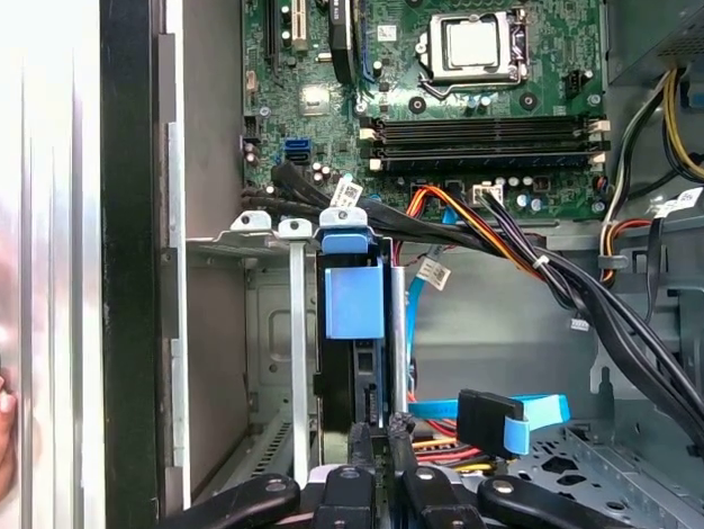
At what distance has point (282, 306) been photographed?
31.7 centimetres

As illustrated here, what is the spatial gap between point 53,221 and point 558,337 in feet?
1.253

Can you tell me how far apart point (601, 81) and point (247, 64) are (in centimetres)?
24.1

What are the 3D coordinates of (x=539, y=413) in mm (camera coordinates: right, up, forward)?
(52, -41, 122)

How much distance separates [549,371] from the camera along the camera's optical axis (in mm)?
311

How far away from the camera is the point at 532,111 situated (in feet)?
0.981

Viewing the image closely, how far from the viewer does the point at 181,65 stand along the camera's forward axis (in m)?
0.158

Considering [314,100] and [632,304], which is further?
[314,100]

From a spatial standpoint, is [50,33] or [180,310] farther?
[50,33]

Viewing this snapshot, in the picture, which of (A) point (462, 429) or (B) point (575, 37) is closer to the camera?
(A) point (462, 429)

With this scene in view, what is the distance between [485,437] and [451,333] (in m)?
0.208

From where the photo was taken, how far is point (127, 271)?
0.148 meters

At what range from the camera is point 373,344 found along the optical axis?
166 mm

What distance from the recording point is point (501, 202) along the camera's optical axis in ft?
0.896

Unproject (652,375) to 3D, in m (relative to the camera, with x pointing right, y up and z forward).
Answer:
(0.130, -0.048, 0.190)

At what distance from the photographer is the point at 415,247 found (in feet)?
0.881

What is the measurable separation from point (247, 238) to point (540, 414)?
0.123 meters

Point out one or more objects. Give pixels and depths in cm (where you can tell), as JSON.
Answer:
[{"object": "disk", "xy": [350, 376], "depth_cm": 16.6}, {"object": "cage", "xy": [272, 236], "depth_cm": 17.9}, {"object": "black cables", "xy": [532, 263]}]
